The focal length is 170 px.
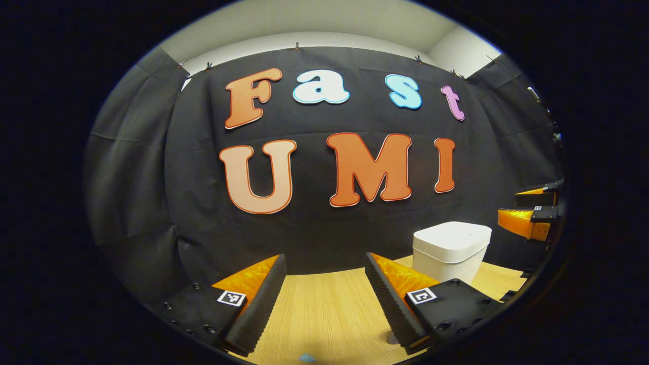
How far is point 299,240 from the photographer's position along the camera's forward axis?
2.488ft

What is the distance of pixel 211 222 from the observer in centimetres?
70.0

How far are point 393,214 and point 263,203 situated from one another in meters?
0.644

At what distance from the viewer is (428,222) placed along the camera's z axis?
2.562ft

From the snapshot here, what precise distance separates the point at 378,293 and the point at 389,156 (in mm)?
734

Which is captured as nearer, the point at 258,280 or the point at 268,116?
the point at 258,280

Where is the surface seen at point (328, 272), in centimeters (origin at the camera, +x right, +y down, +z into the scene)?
(2.9, 54.9, 78.7)

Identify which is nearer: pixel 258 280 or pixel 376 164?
pixel 258 280

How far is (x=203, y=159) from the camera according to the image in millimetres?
686

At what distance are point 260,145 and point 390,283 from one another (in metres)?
0.763

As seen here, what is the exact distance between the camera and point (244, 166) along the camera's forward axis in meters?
0.710

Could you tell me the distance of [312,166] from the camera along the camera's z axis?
0.724 m

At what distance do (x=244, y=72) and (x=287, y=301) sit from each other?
138.6 cm

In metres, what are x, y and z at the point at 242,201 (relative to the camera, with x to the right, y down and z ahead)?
(-0.394, 0.085, 0.724)

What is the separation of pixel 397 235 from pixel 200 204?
107.8 centimetres

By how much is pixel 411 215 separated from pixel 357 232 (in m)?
0.321

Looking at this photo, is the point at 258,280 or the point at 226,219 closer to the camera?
the point at 258,280

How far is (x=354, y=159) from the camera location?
0.719 meters

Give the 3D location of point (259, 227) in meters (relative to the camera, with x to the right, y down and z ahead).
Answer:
(-0.316, 0.236, 0.743)

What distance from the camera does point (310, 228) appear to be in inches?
29.70

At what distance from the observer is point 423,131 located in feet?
2.369
